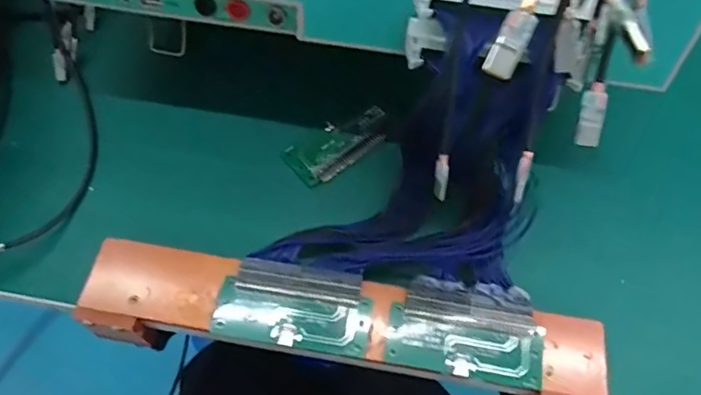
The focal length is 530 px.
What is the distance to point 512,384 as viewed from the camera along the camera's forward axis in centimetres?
32.8

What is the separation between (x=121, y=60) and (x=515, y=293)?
369mm

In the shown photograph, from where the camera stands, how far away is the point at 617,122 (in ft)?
1.44

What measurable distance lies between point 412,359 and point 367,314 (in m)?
0.04

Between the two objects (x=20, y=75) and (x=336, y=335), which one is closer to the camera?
(x=336, y=335)

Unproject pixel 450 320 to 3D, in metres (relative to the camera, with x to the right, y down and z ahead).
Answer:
(0.064, 0.079, 0.338)

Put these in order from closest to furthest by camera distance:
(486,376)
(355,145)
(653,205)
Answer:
(486,376)
(355,145)
(653,205)

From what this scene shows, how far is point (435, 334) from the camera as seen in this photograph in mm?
336

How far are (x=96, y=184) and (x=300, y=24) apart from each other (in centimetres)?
19.2

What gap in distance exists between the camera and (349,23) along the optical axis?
33.2cm

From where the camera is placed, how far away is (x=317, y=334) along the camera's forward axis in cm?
33.6

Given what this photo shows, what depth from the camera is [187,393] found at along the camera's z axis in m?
0.45

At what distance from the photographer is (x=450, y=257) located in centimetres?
35.8

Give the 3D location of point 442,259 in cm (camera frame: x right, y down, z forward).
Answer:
(6.2, 4.2, 35.8)

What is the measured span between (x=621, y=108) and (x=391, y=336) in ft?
0.90

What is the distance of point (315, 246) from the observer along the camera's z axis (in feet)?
1.18

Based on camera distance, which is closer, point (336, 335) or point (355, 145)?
point (336, 335)

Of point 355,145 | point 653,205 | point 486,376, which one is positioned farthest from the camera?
point 653,205

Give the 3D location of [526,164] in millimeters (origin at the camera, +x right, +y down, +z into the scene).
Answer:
(77, -14, 231)

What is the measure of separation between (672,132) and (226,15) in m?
0.36

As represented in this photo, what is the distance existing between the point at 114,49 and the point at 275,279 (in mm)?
255

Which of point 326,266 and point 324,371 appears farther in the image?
point 324,371

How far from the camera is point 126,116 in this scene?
1.341ft
